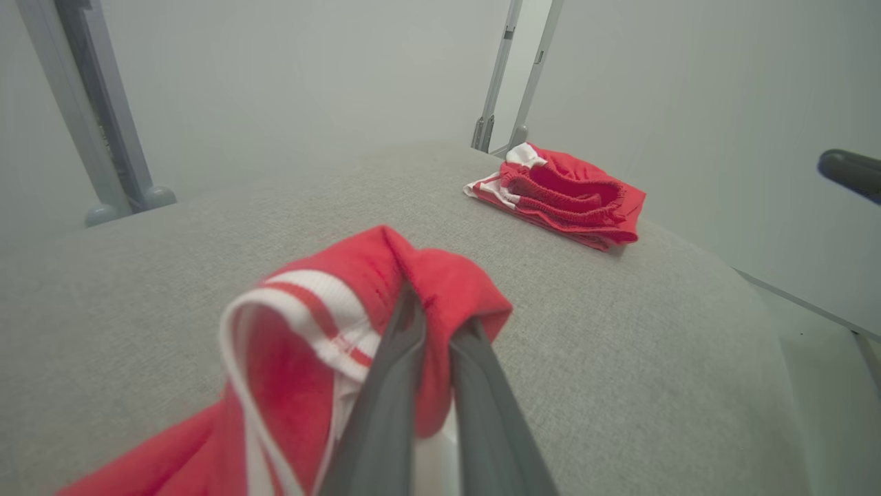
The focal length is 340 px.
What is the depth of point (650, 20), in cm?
78.1
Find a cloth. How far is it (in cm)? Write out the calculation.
Location: (552, 188)
Edges: (500, 168), (636, 224)
Span in pixels = √((636 − 500)² + (224 − 168)²) = 147 px
Physical span ≈ 14.5 cm
Depth = focal length × physical span ÷ span in pixels = 340 × 14.5 ÷ 147 = 33.5 cm
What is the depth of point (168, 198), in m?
0.51
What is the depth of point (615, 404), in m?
0.19
